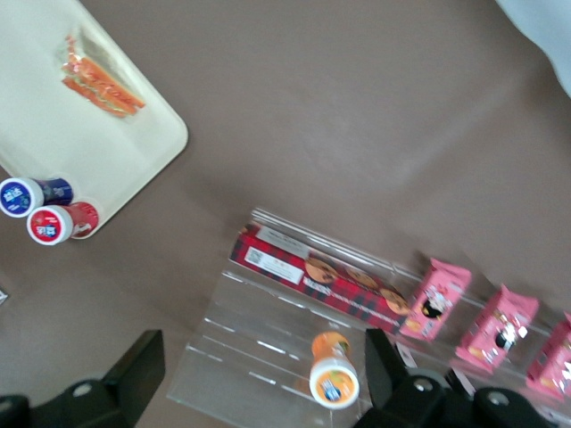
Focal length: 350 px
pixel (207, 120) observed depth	52.4 cm
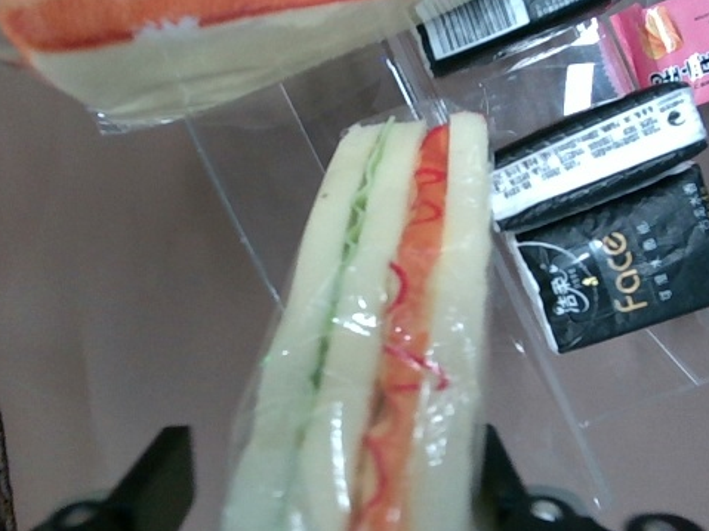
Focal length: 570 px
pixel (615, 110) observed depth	18.1 cm
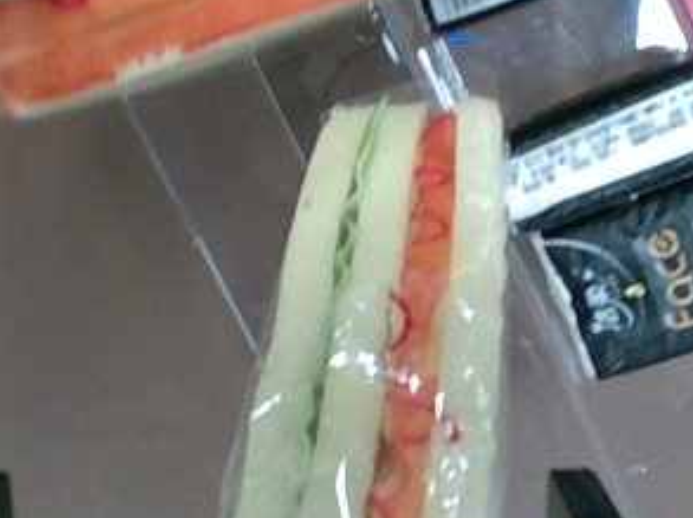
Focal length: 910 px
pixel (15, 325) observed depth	43.8 cm
